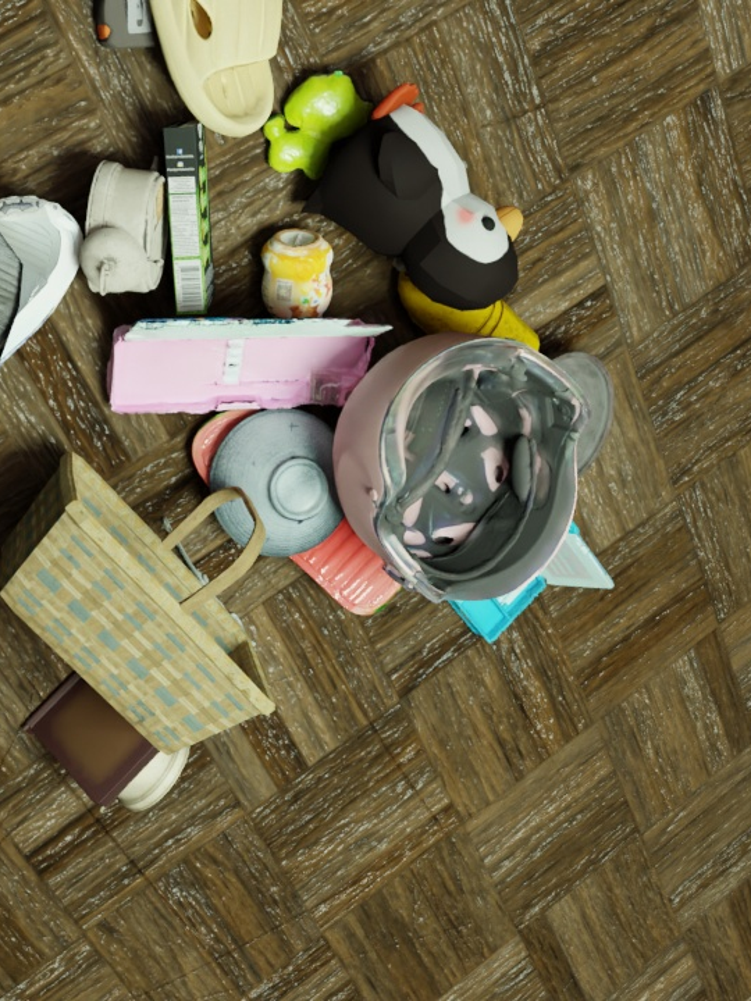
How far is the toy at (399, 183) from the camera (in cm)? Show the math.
Edge pixels: (347, 136), (505, 298)
Real size across the view ≈ 19.5 cm
Size in pixels = √((505 - 347)² + (298 - 136)²) = 226 px
Focal length ≈ 1280 px
Distance from the camera = focal length · real size / size in pixels = 1280 · 19.5 / 226 = 110.4 cm
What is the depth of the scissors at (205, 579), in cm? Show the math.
Edge pixels: (162, 518), (245, 634)
Real size across the view ≈ 13.5 cm
Size in pixels = √((245 - 162)² + (634 - 518)²) = 143 px
Distance from the camera = focal length · real size / size in pixels = 1280 · 13.5 / 143 = 120.8 cm
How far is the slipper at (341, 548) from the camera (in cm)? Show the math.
Edge pixels: (211, 417), (400, 590)
Real size across the view ≈ 24.1 cm
Size in pixels = √((400 - 211)² + (590 - 417)²) = 256 px
Distance from the camera = focal length · real size / size in pixels = 1280 · 24.1 / 256 = 120.5 cm
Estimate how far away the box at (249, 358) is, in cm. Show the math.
Edge pixels: (108, 364), (368, 364)
Real size across the view ≈ 22.1 cm
Size in pixels = 368 - 108 = 260 px
Distance from the camera = focal length · real size / size in pixels = 1280 · 22.1 / 260 = 108.8 cm
